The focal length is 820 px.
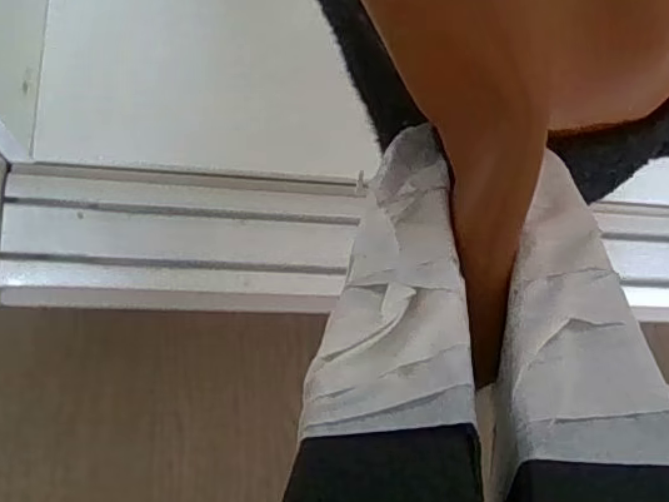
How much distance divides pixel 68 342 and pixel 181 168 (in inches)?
7.12

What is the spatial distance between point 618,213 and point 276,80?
0.33m

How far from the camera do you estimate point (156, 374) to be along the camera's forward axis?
0.71 m

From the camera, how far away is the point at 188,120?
65.3cm

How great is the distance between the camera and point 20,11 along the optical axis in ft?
1.78

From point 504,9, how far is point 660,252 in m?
0.68

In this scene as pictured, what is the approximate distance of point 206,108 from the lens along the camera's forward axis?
65.6cm

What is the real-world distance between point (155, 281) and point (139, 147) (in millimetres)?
105

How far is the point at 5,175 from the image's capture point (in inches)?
24.37

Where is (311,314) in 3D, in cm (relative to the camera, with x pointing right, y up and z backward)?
(-1.9, -5.6, -73.4)

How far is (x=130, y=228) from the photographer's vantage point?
25.22 inches

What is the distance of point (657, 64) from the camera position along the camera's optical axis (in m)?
0.15

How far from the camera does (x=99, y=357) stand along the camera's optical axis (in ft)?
2.31

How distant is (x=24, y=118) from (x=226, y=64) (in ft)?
0.53

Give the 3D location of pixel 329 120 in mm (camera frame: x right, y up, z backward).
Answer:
(-4, 110, -679)

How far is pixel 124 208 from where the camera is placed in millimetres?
640

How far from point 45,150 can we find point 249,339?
23.4 cm

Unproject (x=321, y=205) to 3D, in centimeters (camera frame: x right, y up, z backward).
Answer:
(-1.0, 3.8, -67.3)
